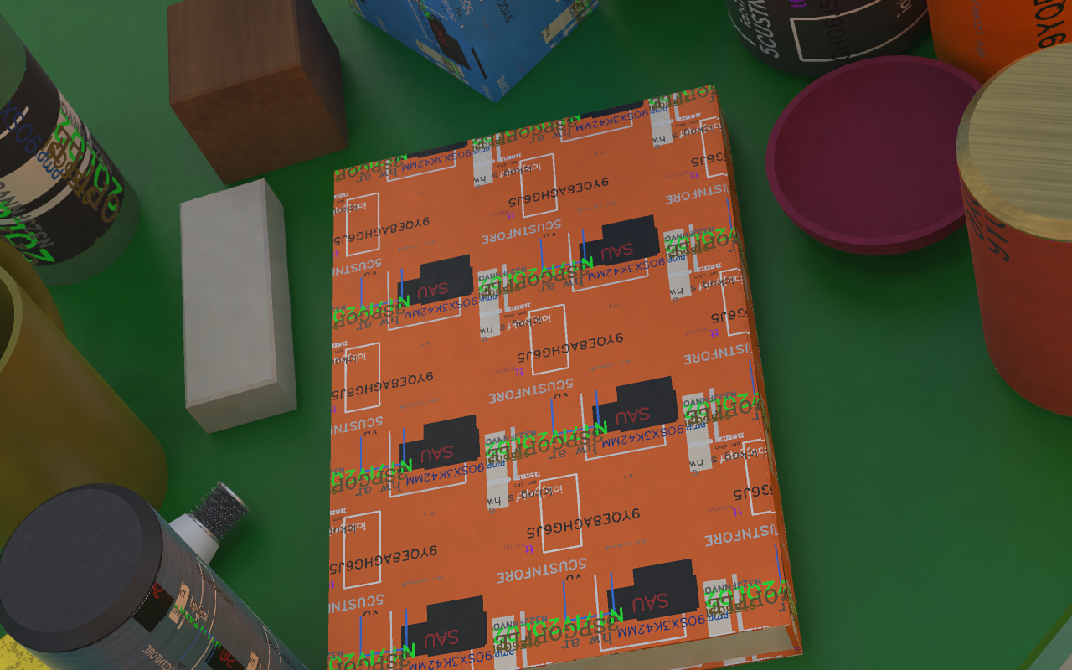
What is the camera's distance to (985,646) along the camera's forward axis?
0.581 m

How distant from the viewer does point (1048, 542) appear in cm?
59.3

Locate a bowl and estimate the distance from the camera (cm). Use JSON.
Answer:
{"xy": [873, 155], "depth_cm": 68.9}

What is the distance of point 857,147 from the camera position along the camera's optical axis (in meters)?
0.693

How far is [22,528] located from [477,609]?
151mm

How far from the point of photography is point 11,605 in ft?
1.727

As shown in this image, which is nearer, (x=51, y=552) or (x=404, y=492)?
(x=51, y=552)

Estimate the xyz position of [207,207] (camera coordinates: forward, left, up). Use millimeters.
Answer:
(744, 131, 51)

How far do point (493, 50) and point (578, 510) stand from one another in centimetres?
21.4

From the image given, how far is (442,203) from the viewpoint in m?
0.708

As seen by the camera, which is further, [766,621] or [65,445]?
[65,445]

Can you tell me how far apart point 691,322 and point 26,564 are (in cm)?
24.1

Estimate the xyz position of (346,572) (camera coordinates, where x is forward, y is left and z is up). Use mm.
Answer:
(632, 64, -81)

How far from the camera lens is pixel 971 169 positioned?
0.546 metres

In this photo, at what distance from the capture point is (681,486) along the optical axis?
0.613 m

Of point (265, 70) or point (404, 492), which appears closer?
point (404, 492)

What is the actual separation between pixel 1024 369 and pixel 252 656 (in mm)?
262

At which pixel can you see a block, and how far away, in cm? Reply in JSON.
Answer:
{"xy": [236, 307], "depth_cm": 71.1}

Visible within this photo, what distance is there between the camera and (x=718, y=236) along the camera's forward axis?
0.664 m
